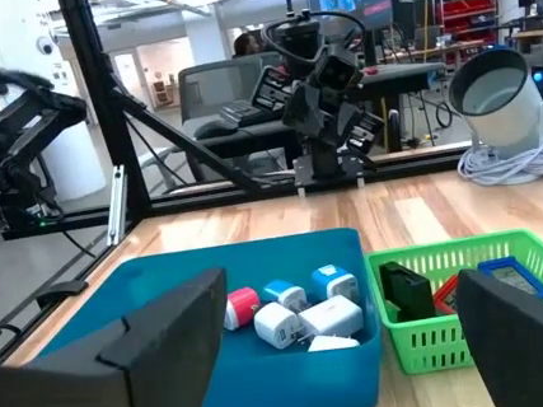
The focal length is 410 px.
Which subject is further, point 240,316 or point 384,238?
point 384,238

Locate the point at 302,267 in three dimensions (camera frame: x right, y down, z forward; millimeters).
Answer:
(33, 67, 432)

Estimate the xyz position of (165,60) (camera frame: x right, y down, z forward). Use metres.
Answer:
(-0.987, -1.352, 4.048)

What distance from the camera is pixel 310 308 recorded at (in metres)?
0.406

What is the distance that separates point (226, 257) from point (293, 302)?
91 mm

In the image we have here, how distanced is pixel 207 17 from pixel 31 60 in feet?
5.218

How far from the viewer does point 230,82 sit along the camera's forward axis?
180.2cm

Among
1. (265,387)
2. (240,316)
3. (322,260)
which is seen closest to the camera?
(265,387)

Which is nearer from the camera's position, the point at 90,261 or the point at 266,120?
the point at 90,261

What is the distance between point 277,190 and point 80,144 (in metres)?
3.007

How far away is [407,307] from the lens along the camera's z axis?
1.116 feet

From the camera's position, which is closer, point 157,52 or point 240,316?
point 240,316

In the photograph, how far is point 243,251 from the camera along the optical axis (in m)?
0.435

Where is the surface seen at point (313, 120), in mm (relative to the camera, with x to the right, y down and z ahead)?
(52, -101, 507)

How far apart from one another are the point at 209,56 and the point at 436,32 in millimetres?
2054

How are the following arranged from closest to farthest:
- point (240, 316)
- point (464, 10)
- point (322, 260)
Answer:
point (240, 316)
point (322, 260)
point (464, 10)

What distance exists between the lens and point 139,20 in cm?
384.6

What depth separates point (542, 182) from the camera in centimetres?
59.0

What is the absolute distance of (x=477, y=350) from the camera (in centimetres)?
9.1

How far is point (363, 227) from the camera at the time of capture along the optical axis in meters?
0.574

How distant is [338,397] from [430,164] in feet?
1.830

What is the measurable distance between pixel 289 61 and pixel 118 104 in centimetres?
32.6

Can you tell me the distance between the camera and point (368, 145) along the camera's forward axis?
58.7cm
